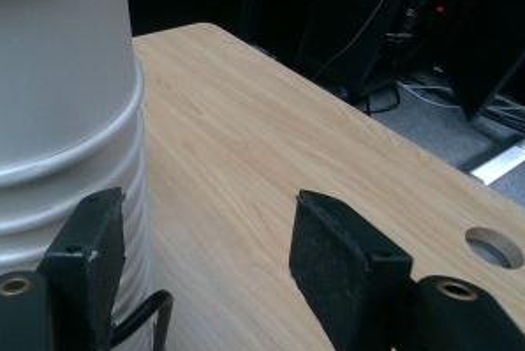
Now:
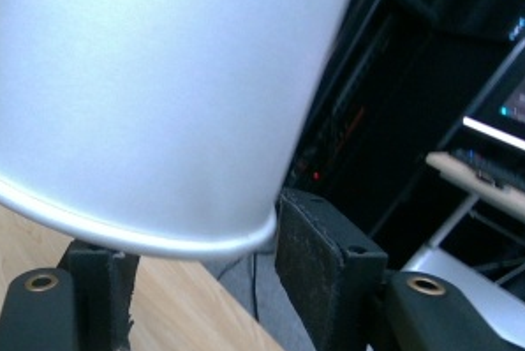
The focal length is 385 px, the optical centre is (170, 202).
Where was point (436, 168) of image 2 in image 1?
out of view
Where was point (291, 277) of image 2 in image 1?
on the gripper
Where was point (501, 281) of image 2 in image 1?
out of view
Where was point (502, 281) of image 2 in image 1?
out of view
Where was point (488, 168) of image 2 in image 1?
out of view
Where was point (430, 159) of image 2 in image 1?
out of view
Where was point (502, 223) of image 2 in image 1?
out of view
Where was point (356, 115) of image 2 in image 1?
out of view
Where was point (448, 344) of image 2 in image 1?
on the gripper
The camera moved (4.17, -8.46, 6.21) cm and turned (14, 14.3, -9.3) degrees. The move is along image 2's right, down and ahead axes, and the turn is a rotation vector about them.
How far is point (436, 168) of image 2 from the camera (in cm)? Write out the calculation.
Match in image 1: out of view, so can't triangulate
Depth by eye ≈ 115.6 cm
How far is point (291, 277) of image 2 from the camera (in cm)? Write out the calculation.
Match in image 1: it moves with the camera, so can't triangulate
Depth by eye ≈ 9.4 cm
